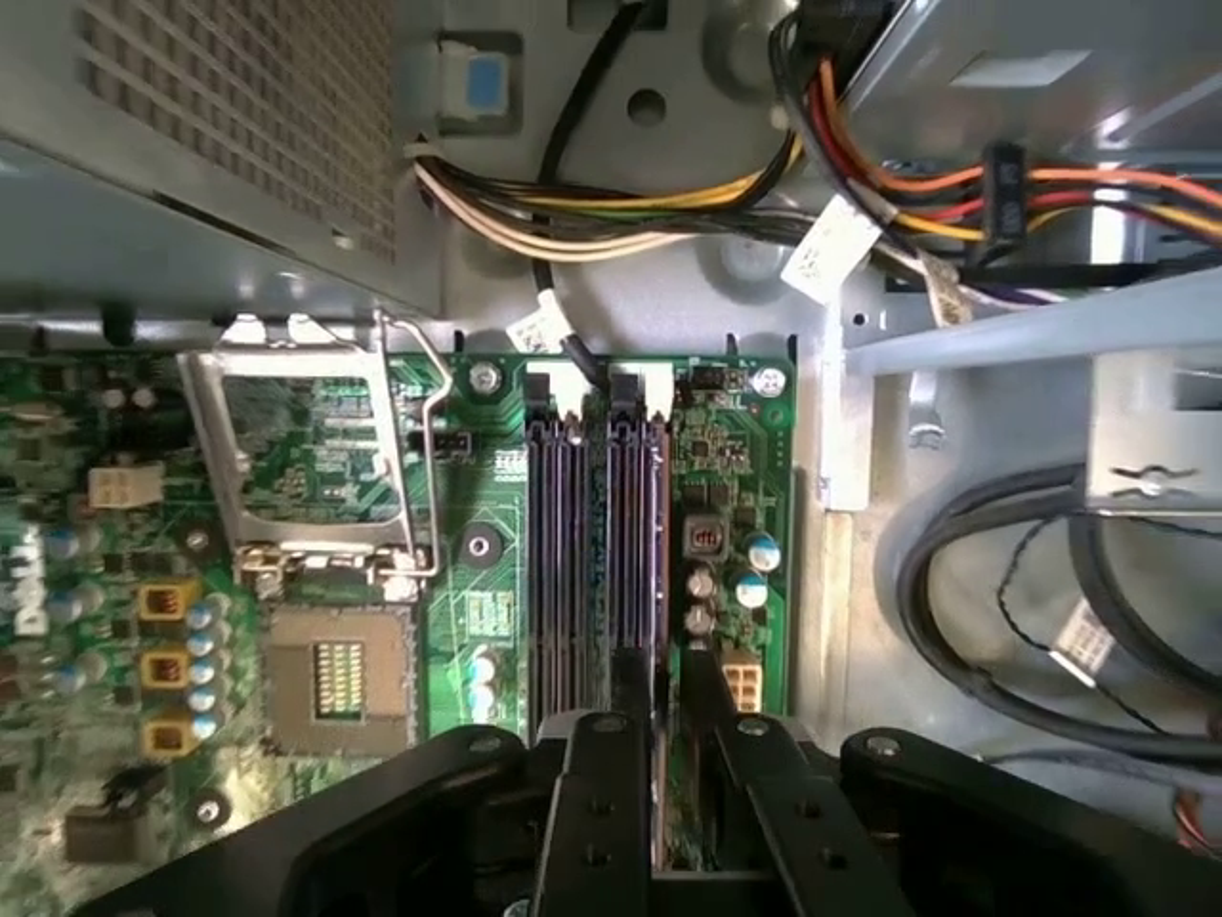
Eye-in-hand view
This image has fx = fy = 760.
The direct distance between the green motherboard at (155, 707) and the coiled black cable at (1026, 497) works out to 23.9 cm.
